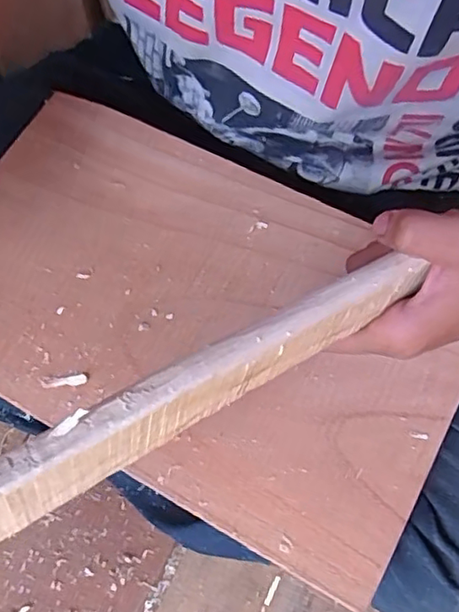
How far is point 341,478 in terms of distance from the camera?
315mm

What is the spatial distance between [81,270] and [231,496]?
165 millimetres

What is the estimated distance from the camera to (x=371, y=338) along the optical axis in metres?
0.29

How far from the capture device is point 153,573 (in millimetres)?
516

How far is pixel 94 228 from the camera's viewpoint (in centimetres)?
37.9

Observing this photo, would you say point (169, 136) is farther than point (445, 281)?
Yes

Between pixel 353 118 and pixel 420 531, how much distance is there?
24.5 cm

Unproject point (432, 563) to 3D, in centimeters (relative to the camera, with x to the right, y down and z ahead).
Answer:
(11.1, 14.1, 31.8)

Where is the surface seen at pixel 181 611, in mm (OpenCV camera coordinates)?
(-42, 269, 501)

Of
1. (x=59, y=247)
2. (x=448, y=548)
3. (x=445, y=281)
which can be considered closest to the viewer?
(x=445, y=281)

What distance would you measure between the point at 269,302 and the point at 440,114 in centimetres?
15.2

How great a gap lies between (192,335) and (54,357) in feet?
0.27

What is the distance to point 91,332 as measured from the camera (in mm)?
349

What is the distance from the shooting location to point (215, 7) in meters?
0.34

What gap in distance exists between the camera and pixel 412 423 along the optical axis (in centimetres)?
32.6

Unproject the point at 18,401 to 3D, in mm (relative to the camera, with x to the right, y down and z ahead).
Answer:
(-121, 55, 332)

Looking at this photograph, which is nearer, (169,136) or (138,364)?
(138,364)

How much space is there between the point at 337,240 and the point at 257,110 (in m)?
0.10

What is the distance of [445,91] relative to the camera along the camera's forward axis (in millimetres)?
344

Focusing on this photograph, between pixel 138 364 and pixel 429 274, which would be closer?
pixel 429 274

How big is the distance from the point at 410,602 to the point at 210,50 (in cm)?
34.5

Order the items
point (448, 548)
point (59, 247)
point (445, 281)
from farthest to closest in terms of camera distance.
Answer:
point (59, 247)
point (448, 548)
point (445, 281)

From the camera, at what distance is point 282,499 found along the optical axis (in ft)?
1.01
